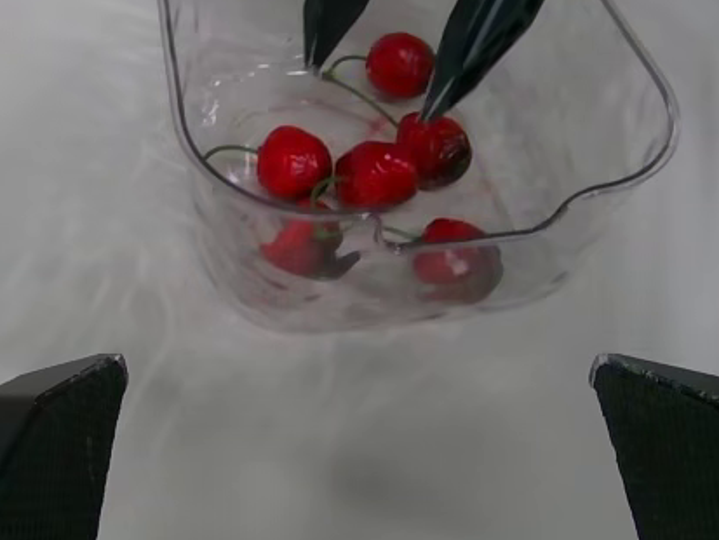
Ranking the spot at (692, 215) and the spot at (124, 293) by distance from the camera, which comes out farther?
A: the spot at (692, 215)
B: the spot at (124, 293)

A

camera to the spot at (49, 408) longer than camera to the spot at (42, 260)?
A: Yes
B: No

B

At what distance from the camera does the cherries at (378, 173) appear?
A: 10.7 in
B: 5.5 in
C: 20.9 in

A

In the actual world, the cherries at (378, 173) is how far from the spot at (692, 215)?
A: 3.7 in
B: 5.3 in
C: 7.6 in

B

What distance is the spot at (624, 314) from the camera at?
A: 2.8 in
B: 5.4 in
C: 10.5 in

C

